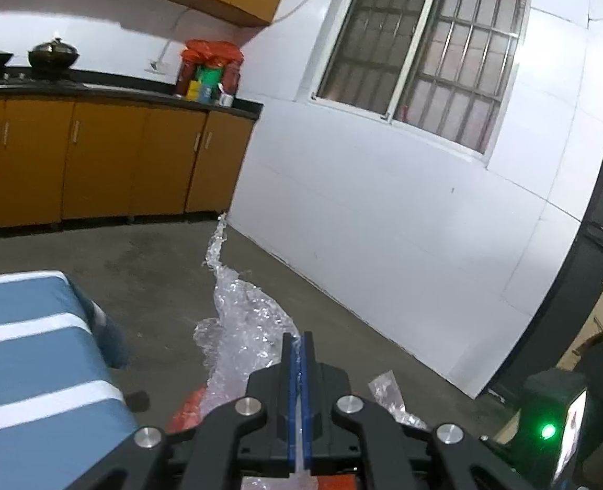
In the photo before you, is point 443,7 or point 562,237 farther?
point 443,7

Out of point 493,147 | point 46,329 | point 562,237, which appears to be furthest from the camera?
point 493,147

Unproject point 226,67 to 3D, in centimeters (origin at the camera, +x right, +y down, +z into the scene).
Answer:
(-51.7, -124.5, 195.3)

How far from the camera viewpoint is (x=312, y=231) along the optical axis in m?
1.786

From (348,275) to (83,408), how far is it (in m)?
1.487

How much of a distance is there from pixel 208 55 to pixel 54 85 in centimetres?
108.8

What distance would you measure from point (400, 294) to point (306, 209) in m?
0.698

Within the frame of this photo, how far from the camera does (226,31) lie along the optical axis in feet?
6.556

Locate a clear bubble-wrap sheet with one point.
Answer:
(241, 325)

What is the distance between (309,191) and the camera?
1772 millimetres

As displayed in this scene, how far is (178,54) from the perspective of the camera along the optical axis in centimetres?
185.2

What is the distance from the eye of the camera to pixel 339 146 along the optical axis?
1.635 m

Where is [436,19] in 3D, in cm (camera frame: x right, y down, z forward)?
(77.6, -131.5, 139.3)

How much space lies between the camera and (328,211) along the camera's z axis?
5.584ft

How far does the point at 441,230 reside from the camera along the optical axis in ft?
4.354

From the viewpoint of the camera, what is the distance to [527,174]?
41.56 inches

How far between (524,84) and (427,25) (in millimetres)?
683

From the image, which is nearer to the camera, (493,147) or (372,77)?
(493,147)
